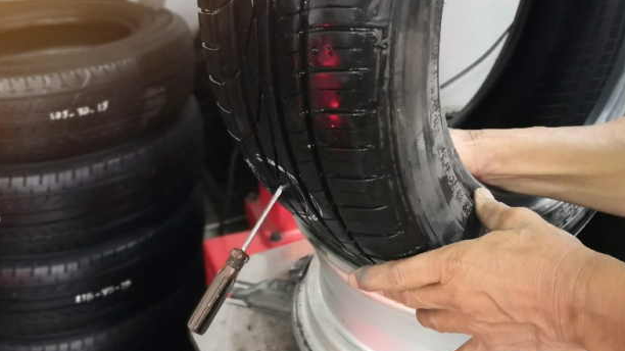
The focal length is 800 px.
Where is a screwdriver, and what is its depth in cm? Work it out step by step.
Location: (226, 278)
Opposite edges: (193, 332), (282, 186)
Apparent span = sqrt((282 - 193)^2 + (332 - 186)^2) = 171 px
True span: about 15.0 cm
Depth = focal length * true span / apparent span = 800 * 15.0 / 171 = 70.2 cm
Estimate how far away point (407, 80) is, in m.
0.621
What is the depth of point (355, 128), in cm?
62.0
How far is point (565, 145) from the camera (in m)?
0.886
